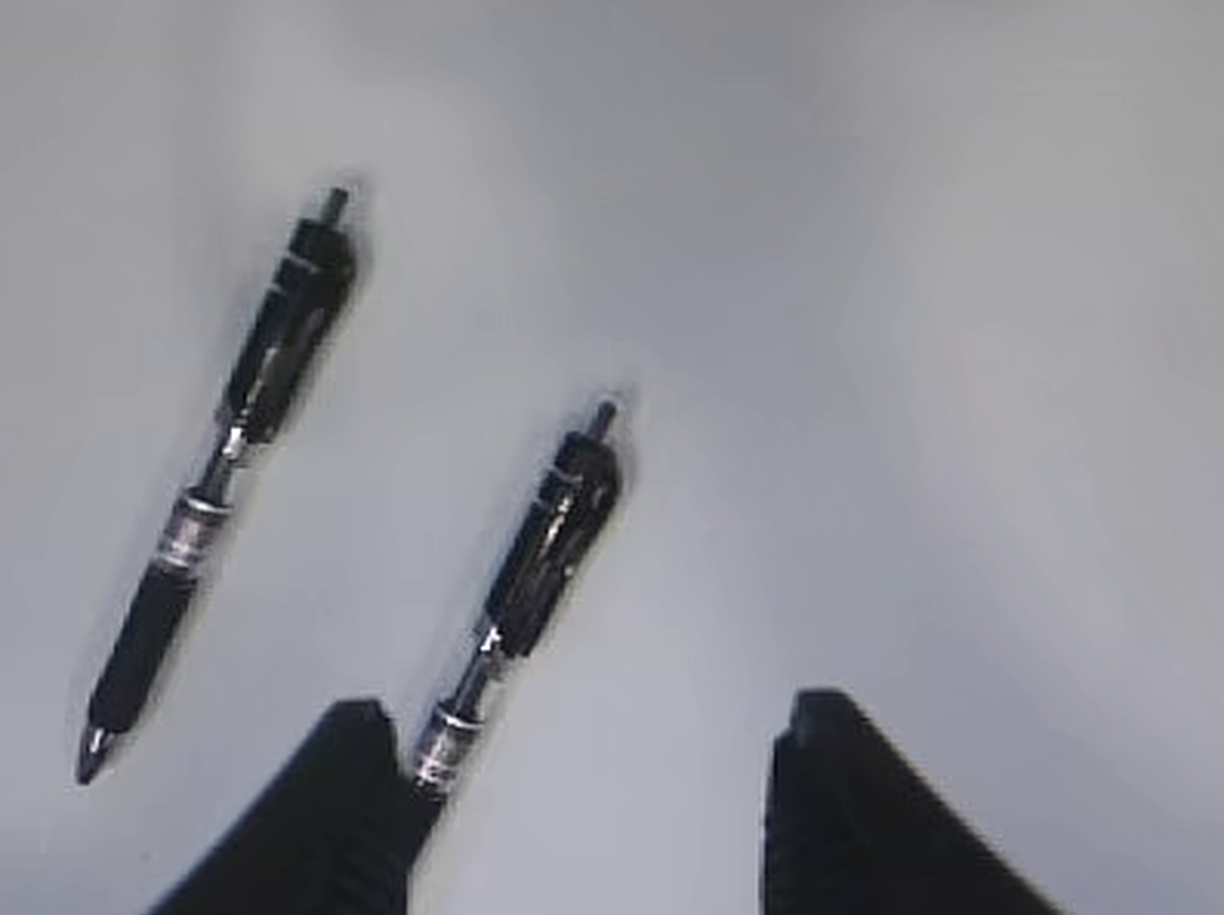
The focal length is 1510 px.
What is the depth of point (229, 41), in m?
0.331
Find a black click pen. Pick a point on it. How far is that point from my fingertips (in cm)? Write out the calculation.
Where the fingertips would meet: pixel (575, 740), depth ≈ 12.1 cm
Black click pen: pixel (312, 281), depth ≈ 32.2 cm
Forward = object depth - fingertip depth = 32.2 - 12.1 = 20.1 cm
Right of the fingertips ≈ -5.8 cm
Down from the fingertips ≈ -5.6 cm
Total distance = sqrt(forward^2 + right^2 + down^2) = sqrt(20.1^2 + (-5.8)^2 + (-5.6)^2) = 21.7 cm
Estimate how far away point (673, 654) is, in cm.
32.1
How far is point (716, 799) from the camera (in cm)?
32.2
